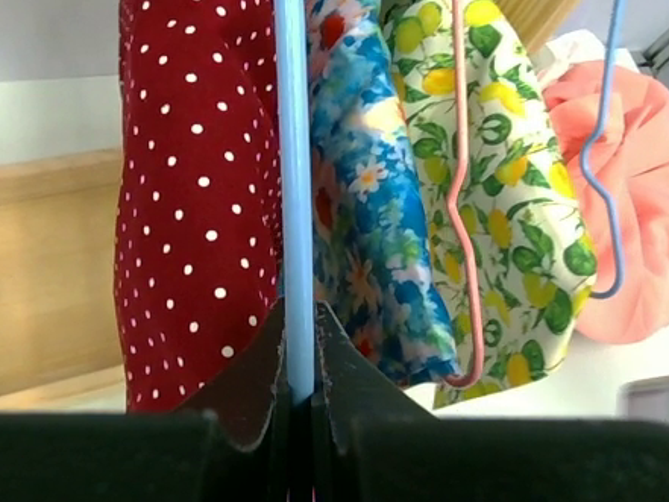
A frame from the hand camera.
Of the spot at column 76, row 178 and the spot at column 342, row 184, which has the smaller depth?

The spot at column 342, row 184 is nearer the lens.

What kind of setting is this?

It looks like an indoor spot where colourful patterned fabrics are hanging close together, with pale wood and light surfaces behind them.

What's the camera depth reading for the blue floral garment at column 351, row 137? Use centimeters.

The depth is 30.6 centimeters.

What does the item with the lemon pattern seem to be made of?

Thin, soft fabric

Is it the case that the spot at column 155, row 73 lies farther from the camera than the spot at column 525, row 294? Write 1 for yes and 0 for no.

0

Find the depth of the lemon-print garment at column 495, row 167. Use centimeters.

Estimated at 34.6 centimeters.

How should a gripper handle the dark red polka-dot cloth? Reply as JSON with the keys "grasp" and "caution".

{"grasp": "pinch a fold of the fabric gently between the fingers", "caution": "avoid snagging the cloth or catching the nearby hangers"}

